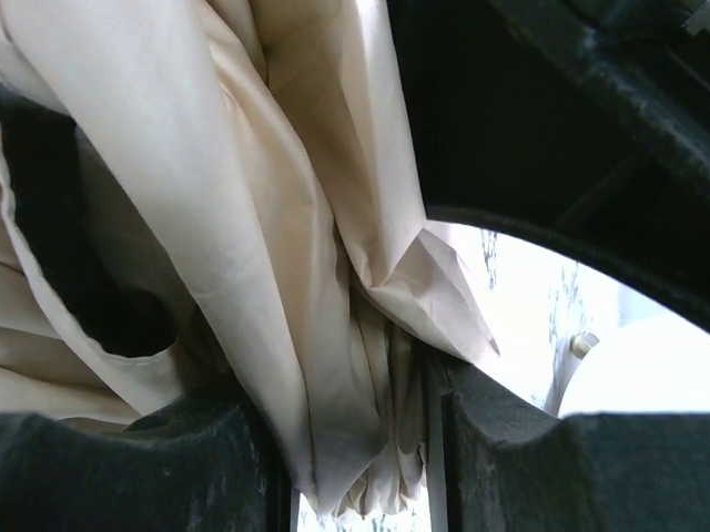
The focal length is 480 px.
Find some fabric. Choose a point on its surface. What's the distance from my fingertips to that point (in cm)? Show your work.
Where the fingertips would meet: at (364, 329), depth ~ 14.9 cm
Fabric: at (269, 165), depth ~ 8.5 cm
Forward = object depth - fingertip depth = 8.5 - 14.9 = -6.4 cm
Right of the fingertips ~ -1.5 cm
Down from the fingertips ~ -3.7 cm
Distance = sqrt(forward**2 + right**2 + down**2) = sqrt((-6.4)**2 + (-1.5)**2 + (-3.7)**2) = 7.5 cm
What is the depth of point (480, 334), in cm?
11.7
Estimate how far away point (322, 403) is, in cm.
10.1
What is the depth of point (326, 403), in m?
0.101
